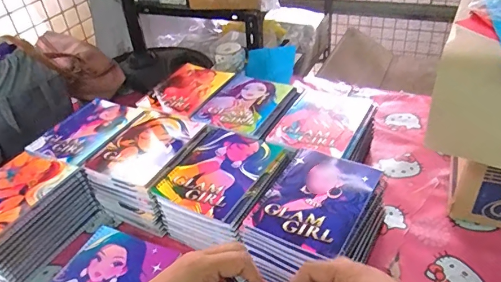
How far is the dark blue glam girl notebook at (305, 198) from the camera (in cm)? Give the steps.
Opposite edges: (265, 193), (371, 246)
Actual size: about 18.4 cm
Size in the image = sqrt((371 - 265)^2 + (246 - 193)^2) = 119 px
Focal length: about 410 px
Depth = focal length * actual size / size in the image = 410 * 18.4 / 119 = 63.4 cm
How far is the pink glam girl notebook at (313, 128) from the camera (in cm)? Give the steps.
Opposite edges: (265, 140), (374, 107)
Actual size: about 22.2 cm
Size in the image = sqrt((374 - 265)^2 + (140 - 107)^2) = 114 px
Depth = focal length * actual size / size in the image = 410 * 22.2 / 114 = 79.8 cm
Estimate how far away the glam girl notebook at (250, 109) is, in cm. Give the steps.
Opposite edges: (191, 119), (296, 89)
Actual size: about 23.3 cm
Size in the image = sqrt((296 - 191)^2 + (119 - 89)^2) = 109 px
Depth = focal length * actual size / size in the image = 410 * 23.3 / 109 = 87.6 cm
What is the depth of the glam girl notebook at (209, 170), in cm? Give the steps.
Opposite edges: (152, 190), (284, 148)
Actual size: about 24.3 cm
Size in the image = sqrt((284 - 152)^2 + (190 - 148)^2) = 139 px
Depth = focal length * actual size / size in the image = 410 * 24.3 / 139 = 71.7 cm
